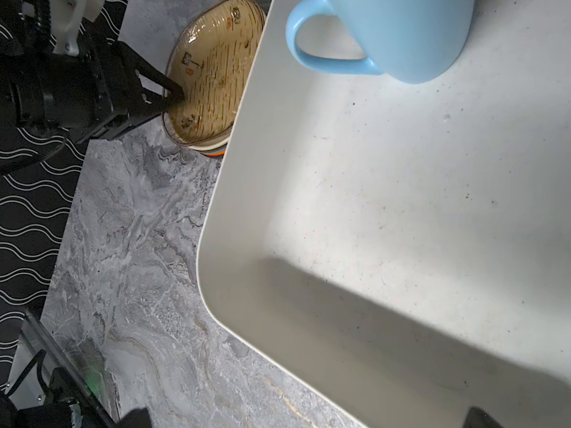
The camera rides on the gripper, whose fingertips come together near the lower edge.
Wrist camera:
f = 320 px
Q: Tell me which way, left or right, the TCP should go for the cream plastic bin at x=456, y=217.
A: Right.
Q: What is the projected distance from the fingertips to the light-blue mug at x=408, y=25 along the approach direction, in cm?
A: 15.1 centimetres.
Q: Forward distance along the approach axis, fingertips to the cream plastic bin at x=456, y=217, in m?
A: 0.137 metres.
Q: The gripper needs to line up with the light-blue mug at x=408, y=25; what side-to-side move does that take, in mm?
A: 61 millimetres right.
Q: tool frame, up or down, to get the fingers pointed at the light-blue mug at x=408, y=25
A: Up.
